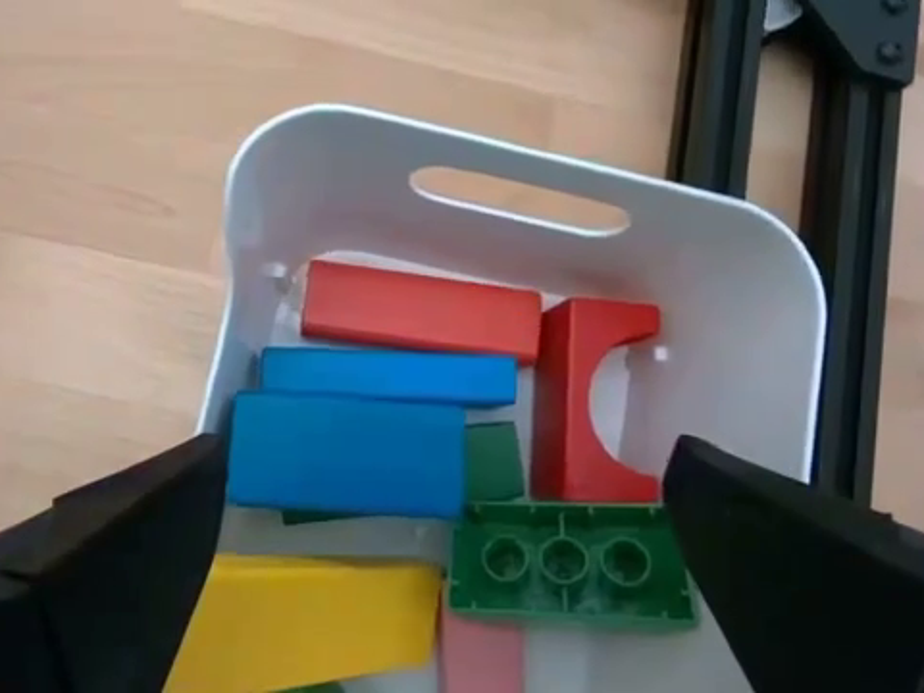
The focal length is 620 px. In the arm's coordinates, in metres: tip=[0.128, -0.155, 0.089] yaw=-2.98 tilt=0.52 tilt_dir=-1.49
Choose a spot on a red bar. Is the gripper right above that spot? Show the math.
Red bar: pixel (372, 307)
Going straight down, the gripper lands at: (425, 452)
Offset right in the image ~ -0.014 m
Offset up in the image ~ 0.045 m
Image right, in the arm's axes = (cos(yaw), sin(yaw)) = (cos(-2.98), sin(-2.98)) = (-0.987, -0.161)
Image up, in the arm's axes = (-sin(yaw), cos(yaw)) = (0.161, -0.987)
Move = offset right * image right + offset up * image up = -0.014 * (-0.987, -0.161) + 0.045 * (0.161, -0.987) = (0.021, -0.042) m
New position = tip + move = (0.128, -0.155) + (0.021, -0.042) = (0.149, -0.197) m
Length of the move = sqrt(0.021**2 + (-0.042)**2) = 0.047 m
Lined up (within 0.02 m)? 0.047 >= 0.02, so no
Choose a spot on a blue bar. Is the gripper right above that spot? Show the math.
Blue bar: pixel (405, 376)
Going straight down, the gripper lands at: (425, 452)
Offset right in the image ~ -0.004 m
Offset up in the image ~ 0.022 m
Image right, in the arm's axes = (cos(yaw), sin(yaw)) = (cos(-2.98), sin(-2.98)) = (-0.987, -0.161)
Image up, in the arm's axes = (-sin(yaw), cos(yaw)) = (0.161, -0.987)
Move = offset right * image right + offset up * image up = -0.004 * (-0.987, -0.161) + 0.022 * (0.161, -0.987) = (0.007, -0.021) m
New position = tip + move = (0.128, -0.155) + (0.007, -0.021) = (0.135, -0.176) m
Length of the move = sqrt(0.007**2 + (-0.021)**2) = 0.022 m
Lined up (within 0.02 m)? 0.022 >= 0.02, so no
